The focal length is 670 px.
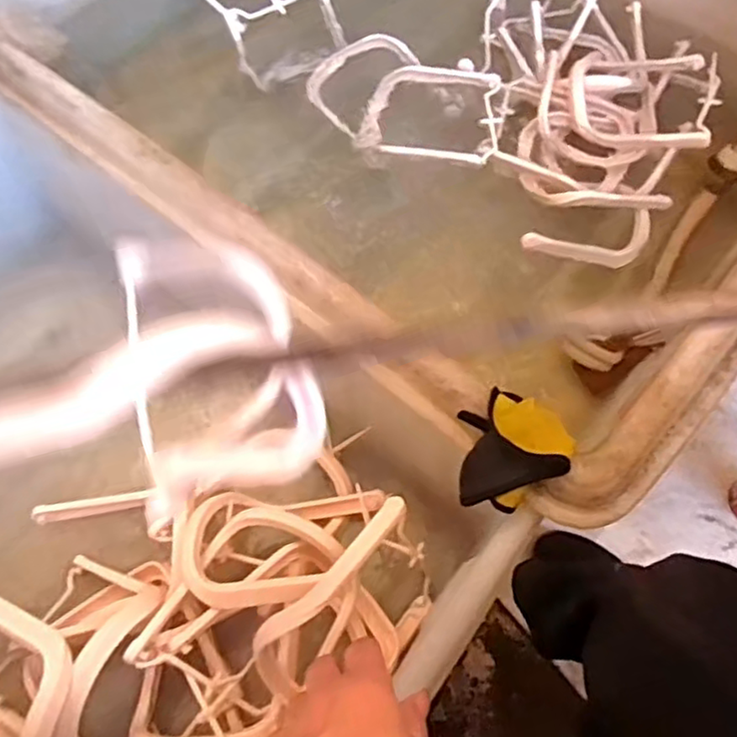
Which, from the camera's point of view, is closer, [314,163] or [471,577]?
[471,577]

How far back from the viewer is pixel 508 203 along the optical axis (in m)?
0.866

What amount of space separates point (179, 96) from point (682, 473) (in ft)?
3.069

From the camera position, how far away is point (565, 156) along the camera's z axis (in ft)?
2.945

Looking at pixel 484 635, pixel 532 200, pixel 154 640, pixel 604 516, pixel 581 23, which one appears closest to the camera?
pixel 604 516

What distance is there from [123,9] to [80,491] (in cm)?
75.3

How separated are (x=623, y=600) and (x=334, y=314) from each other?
415 millimetres

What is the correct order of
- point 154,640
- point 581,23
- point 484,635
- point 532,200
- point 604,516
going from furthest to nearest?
point 581,23 > point 532,200 > point 484,635 > point 154,640 > point 604,516

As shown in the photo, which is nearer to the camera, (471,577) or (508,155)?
(471,577)

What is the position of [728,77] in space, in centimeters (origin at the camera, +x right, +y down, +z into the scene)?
(57.3, -46.3, 99.3)

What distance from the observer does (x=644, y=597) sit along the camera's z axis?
341 mm

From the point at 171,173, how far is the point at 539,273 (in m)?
0.437

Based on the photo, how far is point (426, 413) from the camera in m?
0.632

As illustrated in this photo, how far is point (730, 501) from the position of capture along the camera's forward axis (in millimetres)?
791

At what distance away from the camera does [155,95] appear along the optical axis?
1.114 meters

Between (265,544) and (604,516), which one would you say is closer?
(604,516)

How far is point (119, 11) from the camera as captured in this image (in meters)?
1.109

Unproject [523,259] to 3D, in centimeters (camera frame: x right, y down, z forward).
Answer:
(19.3, -13.5, 80.5)

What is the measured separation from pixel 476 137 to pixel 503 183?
0.143 meters

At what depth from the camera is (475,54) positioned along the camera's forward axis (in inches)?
39.56

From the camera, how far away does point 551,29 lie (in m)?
0.997

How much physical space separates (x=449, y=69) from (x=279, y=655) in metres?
0.790

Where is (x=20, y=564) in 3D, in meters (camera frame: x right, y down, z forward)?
(-0.421, 0.239, 0.897)
